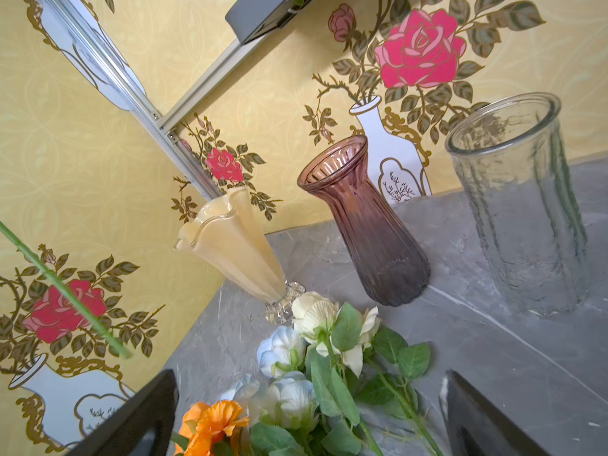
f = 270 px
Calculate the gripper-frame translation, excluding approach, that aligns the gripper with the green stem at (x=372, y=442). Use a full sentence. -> In its own frame, the gripper should go toward the green stem at (x=372, y=442) by 71 millimeters to the right and 229 millimeters down.
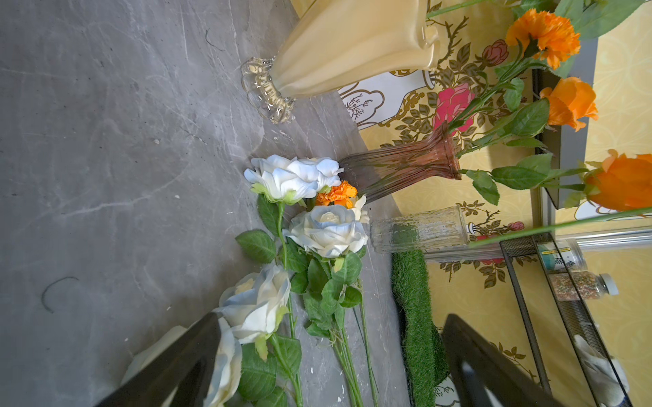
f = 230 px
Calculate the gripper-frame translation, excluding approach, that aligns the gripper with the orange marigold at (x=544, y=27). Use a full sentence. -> In its own frame, the gripper should go toward the orange marigold at (x=544, y=27) by 242 millimeters to the right and 132 millimeters up.
